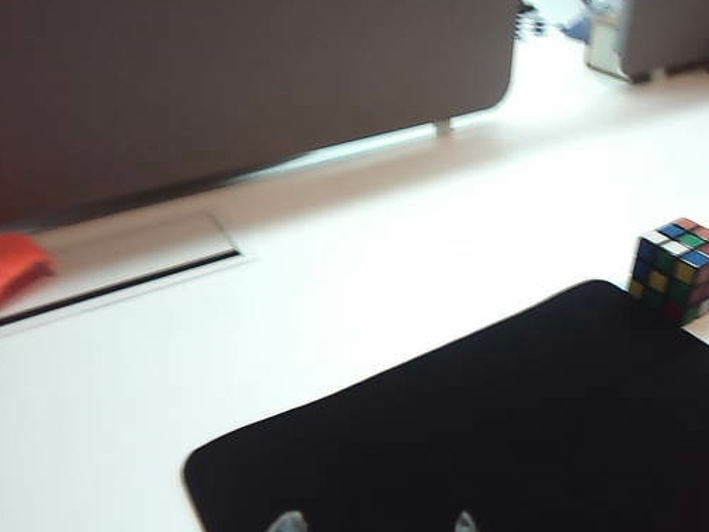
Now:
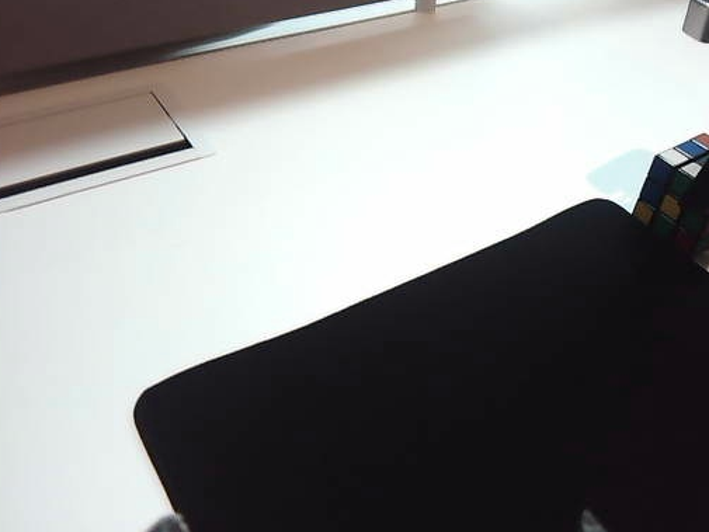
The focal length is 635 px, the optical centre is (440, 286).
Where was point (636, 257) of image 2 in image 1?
[629, 327]
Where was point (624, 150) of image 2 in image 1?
[619, 238]
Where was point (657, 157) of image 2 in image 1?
[642, 238]
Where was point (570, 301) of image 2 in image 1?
[568, 366]
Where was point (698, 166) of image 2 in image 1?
[677, 244]
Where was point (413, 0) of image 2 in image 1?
[430, 126]
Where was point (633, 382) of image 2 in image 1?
[626, 435]
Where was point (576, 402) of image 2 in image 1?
[572, 453]
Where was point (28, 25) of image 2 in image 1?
[108, 163]
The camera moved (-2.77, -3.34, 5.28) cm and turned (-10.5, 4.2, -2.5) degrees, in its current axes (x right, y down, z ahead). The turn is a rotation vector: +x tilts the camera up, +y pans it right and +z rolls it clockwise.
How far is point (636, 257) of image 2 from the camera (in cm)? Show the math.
In image 1: (629, 327)
Lens distortion: small
Without the rotation = (629, 327) rotated by (10.5, -4.2, 2.5) degrees = (580, 218)
Disparity in x = 580 - 636 = -56 px
Pixels from centre = 580 - 440 = 140 px
Depth = (focal length * move right - pixels from centre * move ahead) / disparity = (635 * (-2.77) - 140 * 5.28) / (-56) = (-1758.95 - 739.2) / (-56) = -2498.15 / (-56) = 44.6 cm
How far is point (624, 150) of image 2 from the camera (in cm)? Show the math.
In image 1: (619, 238)
Lens distortion: small
Without the rotation = (619, 238) rotated by (10.5, -4.2, 2.5) degrees = (579, 127)
Disparity in x = 579 - 624 = -45 px
Pixels from centre = 579 - 440 = 139 px
Depth = (focal length * move right - pixels from centre * move ahead) / disparity = (635 * (-2.77) - 139 * 5.28) / (-45) = (-1758.95 - 733.92) / (-45) = -2492.87 / (-45) = 55.4 cm
